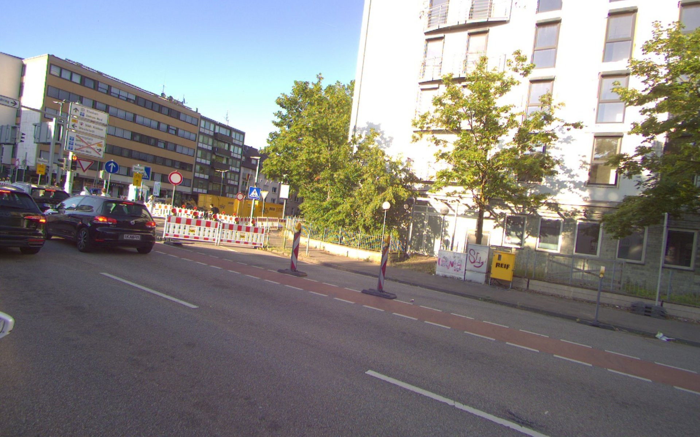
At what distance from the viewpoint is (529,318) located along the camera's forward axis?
29.4 ft

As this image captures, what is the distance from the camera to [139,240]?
9.85 meters

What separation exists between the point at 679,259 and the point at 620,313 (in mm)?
11656

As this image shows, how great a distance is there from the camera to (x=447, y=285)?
12.4 meters

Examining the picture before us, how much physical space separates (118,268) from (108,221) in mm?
2011

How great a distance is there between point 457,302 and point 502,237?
1002cm

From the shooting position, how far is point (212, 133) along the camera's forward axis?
71.7 m

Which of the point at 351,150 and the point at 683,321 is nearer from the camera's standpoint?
the point at 683,321

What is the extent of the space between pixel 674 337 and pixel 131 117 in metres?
68.2

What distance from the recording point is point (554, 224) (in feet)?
57.4

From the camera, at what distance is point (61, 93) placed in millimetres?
49602

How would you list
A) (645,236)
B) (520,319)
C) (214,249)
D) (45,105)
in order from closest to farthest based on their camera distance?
(520,319), (214,249), (645,236), (45,105)

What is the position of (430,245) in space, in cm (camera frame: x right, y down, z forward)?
(445, 95, 2031)

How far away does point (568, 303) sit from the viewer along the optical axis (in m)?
11.6

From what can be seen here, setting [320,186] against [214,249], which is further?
[320,186]

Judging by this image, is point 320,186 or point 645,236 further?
point 320,186

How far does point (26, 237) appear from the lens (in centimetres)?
718

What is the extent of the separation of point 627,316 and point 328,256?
37.4ft

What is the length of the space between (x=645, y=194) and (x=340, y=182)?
1260cm

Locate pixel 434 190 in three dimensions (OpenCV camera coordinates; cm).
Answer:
(398, -178, 1738)

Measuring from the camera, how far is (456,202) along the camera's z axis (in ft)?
58.0

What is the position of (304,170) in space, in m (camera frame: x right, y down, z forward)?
(-2.87, -3.39, 22.14)

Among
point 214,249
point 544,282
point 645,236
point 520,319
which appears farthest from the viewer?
point 645,236
